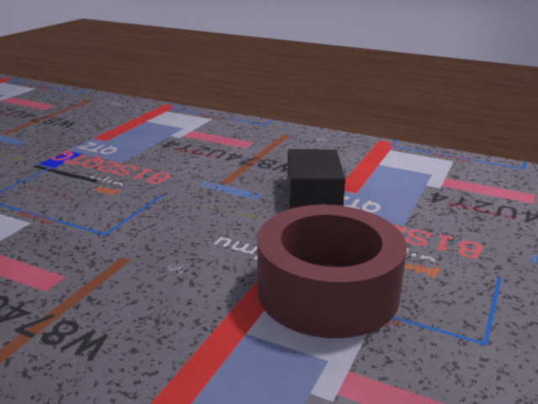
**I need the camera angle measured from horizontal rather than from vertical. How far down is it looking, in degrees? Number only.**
27

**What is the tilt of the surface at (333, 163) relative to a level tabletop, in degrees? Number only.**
0

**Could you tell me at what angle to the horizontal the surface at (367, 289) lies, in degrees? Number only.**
90

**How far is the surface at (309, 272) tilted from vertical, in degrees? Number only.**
90

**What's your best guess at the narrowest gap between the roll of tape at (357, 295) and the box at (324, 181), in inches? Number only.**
3

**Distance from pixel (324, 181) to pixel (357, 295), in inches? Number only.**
7

